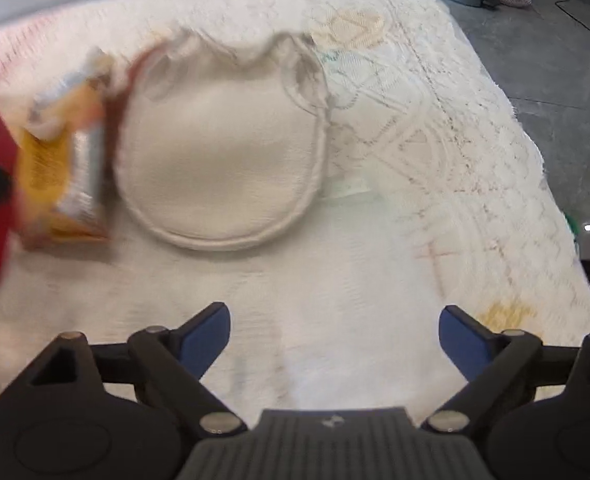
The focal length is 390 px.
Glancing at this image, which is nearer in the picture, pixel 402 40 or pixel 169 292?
pixel 169 292

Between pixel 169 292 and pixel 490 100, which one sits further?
pixel 490 100

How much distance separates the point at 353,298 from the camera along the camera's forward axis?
0.705ft

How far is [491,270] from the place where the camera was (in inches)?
8.75

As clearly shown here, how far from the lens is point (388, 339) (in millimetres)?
202

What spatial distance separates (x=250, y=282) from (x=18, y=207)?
17.1cm

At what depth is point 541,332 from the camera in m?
0.199

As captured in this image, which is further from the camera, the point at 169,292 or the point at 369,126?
the point at 369,126

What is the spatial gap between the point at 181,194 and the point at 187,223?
1.8cm

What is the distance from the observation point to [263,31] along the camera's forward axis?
35.6cm

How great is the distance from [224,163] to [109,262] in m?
0.098

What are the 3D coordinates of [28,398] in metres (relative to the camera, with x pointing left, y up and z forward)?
(0.052, -0.031, 0.057)

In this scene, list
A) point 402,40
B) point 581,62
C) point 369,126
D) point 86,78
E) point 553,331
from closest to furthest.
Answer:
point 553,331 < point 86,78 < point 369,126 < point 402,40 < point 581,62

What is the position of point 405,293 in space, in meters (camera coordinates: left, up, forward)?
(-0.063, -0.031, 0.215)

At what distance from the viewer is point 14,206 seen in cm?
21.9

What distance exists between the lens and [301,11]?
0.378 metres

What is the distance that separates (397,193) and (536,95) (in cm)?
104.7

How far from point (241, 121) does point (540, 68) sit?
1283 mm

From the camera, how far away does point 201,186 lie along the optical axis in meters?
0.225

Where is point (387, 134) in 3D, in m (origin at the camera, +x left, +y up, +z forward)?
(-0.069, 0.079, 0.279)

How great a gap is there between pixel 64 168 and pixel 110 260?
6.7 centimetres

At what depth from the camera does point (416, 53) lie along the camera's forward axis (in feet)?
1.114

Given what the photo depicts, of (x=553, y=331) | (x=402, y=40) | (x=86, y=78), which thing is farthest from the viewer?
(x=402, y=40)
